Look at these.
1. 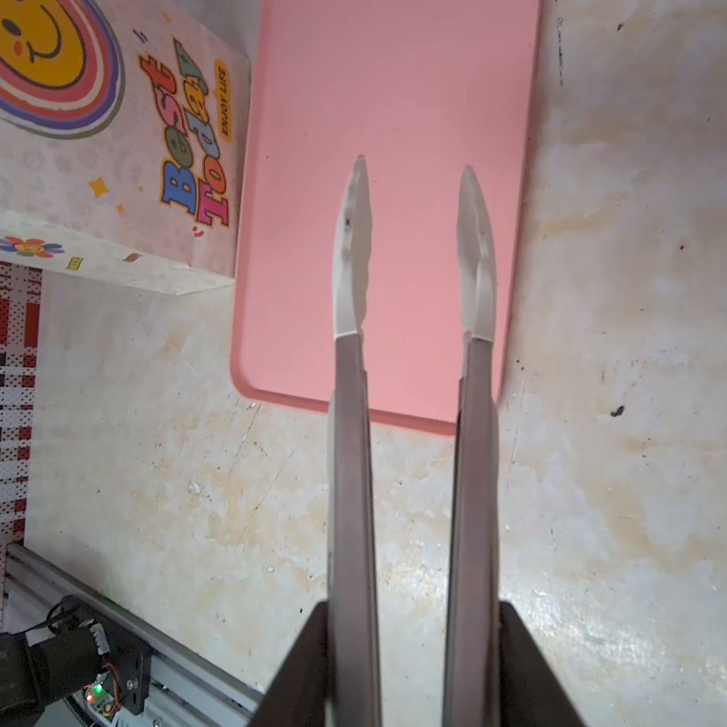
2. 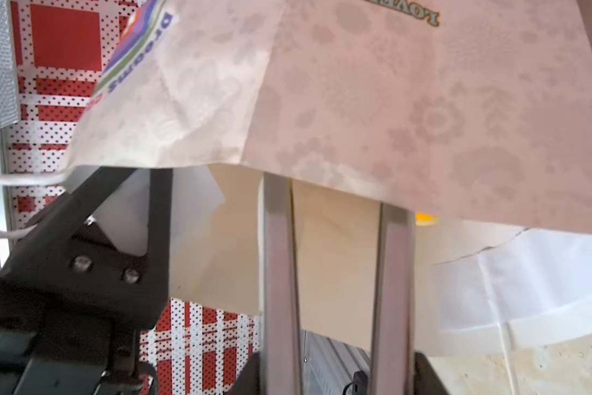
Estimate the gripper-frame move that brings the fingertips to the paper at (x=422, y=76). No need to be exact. 3 cm right, 6 cm up, 4 cm forward
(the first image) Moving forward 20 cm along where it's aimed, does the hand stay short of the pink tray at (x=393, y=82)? Yes
